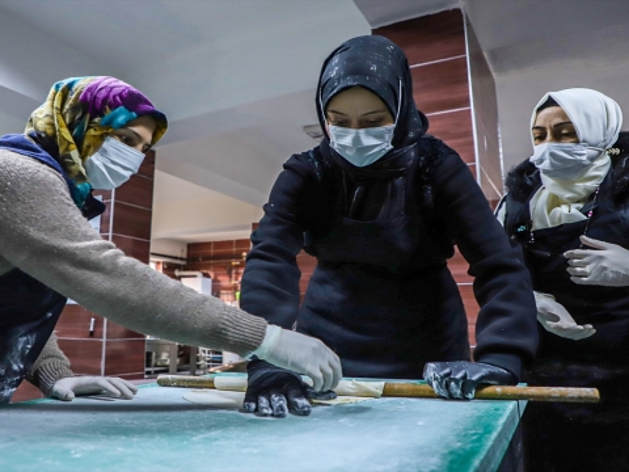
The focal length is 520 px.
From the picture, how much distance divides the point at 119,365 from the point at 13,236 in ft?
14.3

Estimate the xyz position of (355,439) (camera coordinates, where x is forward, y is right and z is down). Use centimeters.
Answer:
(67, 5, 26)

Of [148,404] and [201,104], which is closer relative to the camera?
[148,404]

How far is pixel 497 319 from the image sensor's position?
1210 mm

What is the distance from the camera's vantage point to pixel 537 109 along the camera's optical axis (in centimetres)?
178

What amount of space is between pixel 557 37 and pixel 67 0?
330 cm

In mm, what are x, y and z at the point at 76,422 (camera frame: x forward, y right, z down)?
(774, -368, 289)

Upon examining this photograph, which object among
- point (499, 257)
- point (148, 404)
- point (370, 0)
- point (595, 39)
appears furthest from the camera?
point (595, 39)

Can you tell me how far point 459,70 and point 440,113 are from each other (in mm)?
262

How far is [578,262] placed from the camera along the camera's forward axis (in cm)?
148

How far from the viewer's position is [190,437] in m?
0.68

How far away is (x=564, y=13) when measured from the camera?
324 centimetres

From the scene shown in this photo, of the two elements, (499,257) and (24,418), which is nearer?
(24,418)

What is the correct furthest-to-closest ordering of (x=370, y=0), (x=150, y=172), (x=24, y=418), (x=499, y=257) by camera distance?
(x=150, y=172) → (x=370, y=0) → (x=499, y=257) → (x=24, y=418)

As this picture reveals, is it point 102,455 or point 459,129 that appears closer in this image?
point 102,455

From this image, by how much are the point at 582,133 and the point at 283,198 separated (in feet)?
3.14

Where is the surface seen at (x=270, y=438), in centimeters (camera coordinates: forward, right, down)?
(68, -6, 27)

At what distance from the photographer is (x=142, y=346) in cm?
501

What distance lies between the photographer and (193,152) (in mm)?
5937

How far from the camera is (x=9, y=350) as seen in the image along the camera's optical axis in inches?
40.0

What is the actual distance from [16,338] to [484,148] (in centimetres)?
295

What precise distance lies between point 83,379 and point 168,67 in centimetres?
369

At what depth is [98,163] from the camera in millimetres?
1214
